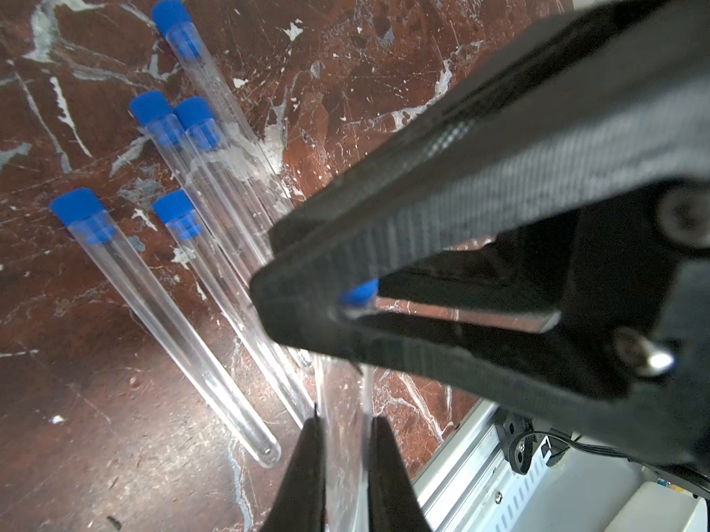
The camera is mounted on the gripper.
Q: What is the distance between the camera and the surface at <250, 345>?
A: It's 16.8 cm away.
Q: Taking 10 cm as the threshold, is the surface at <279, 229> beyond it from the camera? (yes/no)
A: No
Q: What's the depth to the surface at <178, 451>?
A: I'd say 15.1 cm.
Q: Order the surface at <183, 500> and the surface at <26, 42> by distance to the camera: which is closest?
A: The surface at <26, 42> is nearer.
